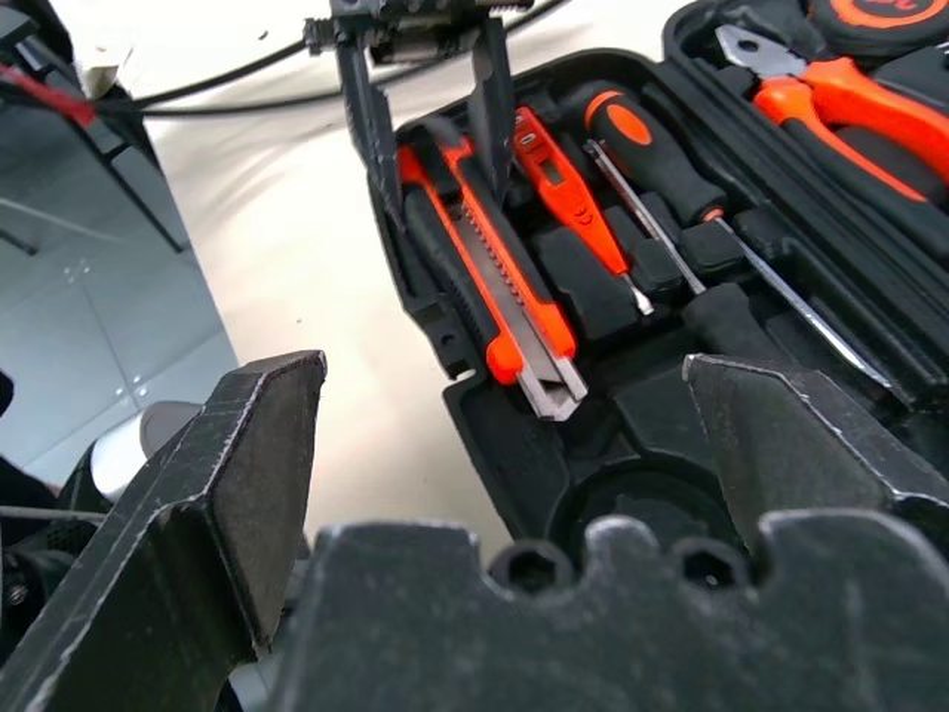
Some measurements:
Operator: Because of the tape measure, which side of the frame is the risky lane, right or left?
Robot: right
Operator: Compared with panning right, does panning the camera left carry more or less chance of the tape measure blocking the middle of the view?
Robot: less
